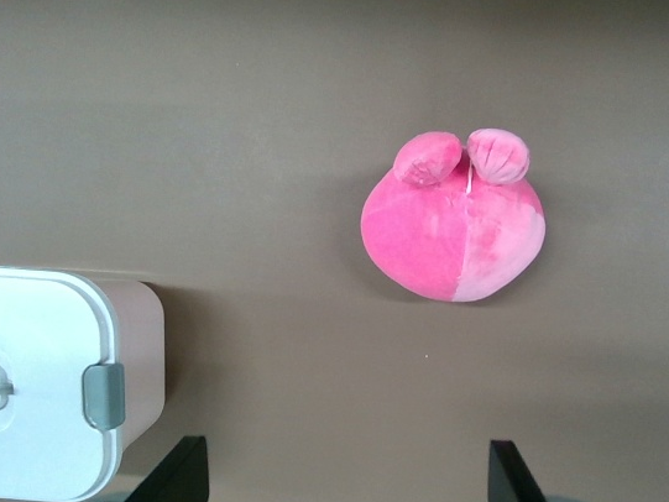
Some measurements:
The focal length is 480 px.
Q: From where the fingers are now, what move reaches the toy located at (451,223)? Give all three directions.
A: That's 7.3 cm to the right, 7.7 cm up and 27.6 cm forward.
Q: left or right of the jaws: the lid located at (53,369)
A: My answer: left.
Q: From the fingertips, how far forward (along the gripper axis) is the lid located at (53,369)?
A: Estimated 29.6 cm.
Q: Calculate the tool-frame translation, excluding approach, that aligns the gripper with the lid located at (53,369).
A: In the end effector's frame, pointing the fingers straight at the lid located at (53,369) calls for a shift of 31.0 cm to the left and 6.4 cm down.
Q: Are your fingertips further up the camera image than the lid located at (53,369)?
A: No.
